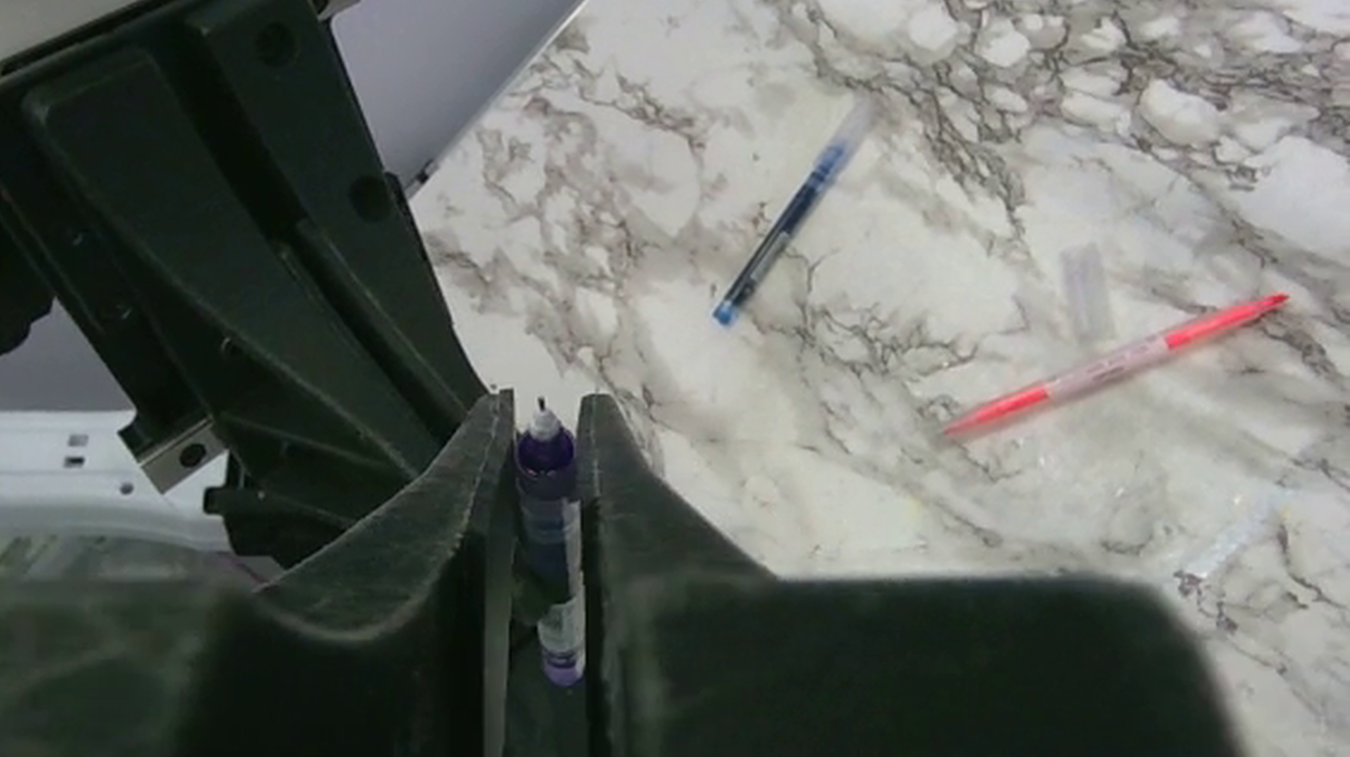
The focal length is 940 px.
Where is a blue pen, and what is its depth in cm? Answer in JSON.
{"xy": [789, 216], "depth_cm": 49.6}
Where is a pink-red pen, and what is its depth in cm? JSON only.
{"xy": [1112, 366], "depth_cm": 37.7}
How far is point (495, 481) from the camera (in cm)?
10.5
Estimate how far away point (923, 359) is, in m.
0.432
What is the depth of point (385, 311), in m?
0.172
